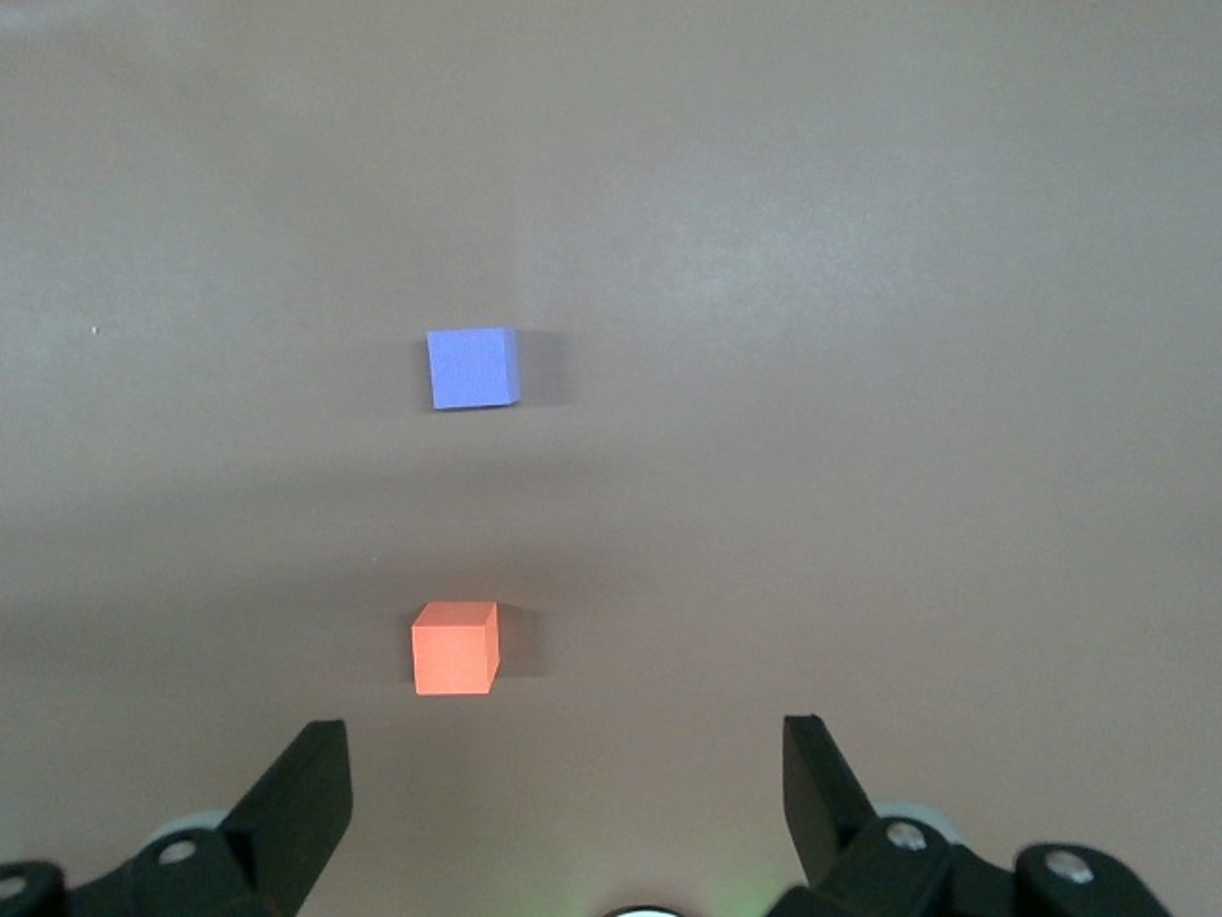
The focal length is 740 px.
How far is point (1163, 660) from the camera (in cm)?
65.3
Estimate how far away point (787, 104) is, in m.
0.587
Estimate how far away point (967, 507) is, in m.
0.636
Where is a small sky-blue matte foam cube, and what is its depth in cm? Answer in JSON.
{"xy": [472, 362], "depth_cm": 57.2}
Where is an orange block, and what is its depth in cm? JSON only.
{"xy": [455, 639], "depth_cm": 61.1}
